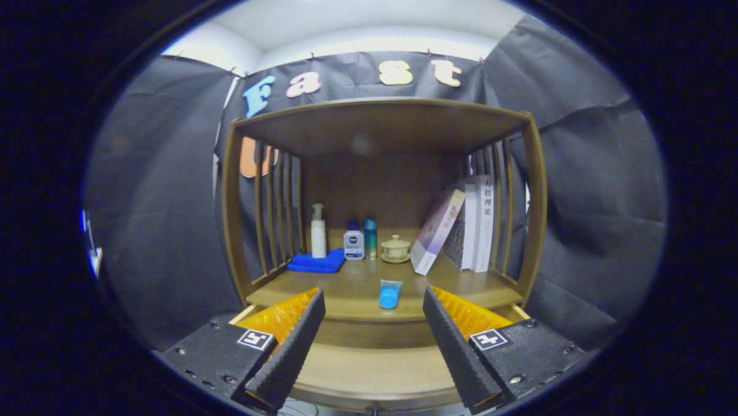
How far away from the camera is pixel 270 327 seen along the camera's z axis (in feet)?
0.256

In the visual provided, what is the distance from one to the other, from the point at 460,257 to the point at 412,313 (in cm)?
24.5

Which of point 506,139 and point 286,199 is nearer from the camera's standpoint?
point 506,139

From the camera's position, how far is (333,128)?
36.1 cm

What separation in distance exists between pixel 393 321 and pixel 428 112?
0.395 meters

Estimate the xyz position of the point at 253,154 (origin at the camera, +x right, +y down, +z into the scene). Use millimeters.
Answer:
(-648, -344, 927)

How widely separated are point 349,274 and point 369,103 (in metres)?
0.425

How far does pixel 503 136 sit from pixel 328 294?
538 millimetres

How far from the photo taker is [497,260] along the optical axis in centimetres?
38.5

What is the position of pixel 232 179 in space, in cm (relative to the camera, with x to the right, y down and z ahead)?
(-26.1, -6.4, 30.4)

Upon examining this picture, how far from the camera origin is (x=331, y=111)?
0.903ft

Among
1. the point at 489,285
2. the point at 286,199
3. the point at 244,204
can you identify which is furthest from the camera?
the point at 244,204

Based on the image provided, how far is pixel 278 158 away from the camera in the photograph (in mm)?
472

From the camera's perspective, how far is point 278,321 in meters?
0.085

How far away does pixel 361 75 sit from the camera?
850mm

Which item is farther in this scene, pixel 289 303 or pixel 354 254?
pixel 354 254

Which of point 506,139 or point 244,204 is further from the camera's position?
point 244,204

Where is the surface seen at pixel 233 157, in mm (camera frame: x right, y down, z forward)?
(-261, -113, 299)

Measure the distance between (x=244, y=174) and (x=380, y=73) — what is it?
3.267 ft

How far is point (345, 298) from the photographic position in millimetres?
337

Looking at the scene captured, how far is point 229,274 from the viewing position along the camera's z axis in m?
1.004

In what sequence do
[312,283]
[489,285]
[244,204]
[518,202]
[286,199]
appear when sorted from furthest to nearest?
[244,204] → [518,202] → [286,199] → [312,283] → [489,285]

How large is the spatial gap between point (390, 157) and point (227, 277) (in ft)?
4.308
